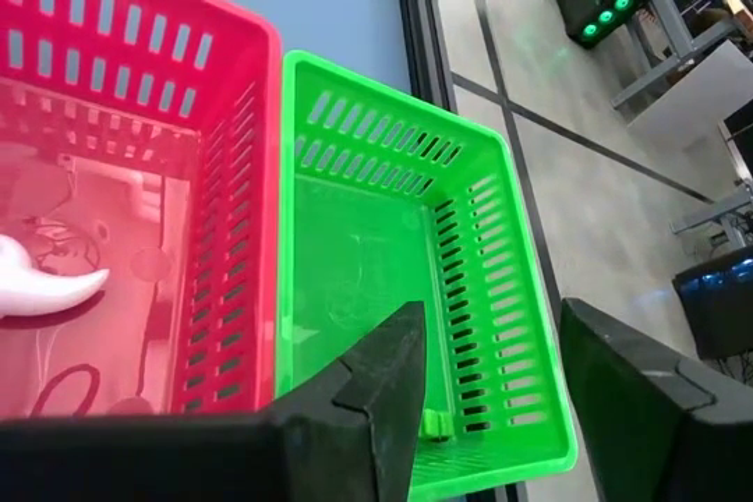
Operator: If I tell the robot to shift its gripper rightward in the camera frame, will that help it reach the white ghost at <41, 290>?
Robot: No
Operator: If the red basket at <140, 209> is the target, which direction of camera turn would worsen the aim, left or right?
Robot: Right
